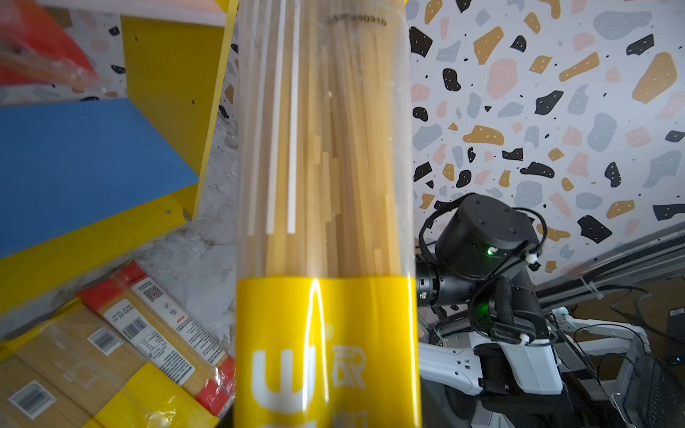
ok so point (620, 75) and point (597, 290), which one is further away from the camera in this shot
point (597, 290)
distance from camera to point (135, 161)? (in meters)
0.407 metres
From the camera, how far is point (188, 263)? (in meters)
0.503 metres
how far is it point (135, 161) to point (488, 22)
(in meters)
0.656 metres
